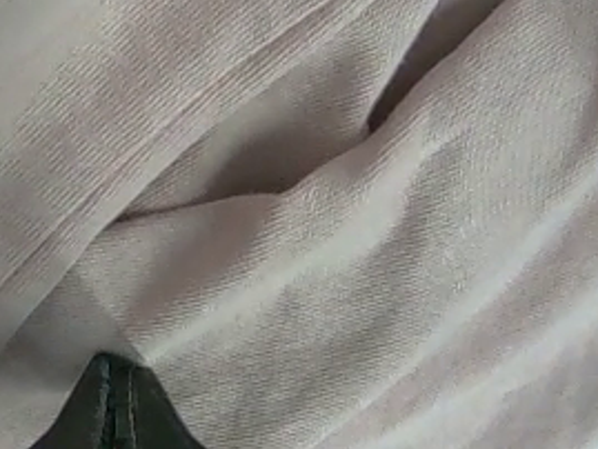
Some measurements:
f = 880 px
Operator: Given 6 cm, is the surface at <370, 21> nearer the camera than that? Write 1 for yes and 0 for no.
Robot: 0
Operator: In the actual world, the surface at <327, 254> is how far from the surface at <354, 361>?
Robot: about 0.024 m
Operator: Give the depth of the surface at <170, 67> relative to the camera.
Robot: about 0.123 m
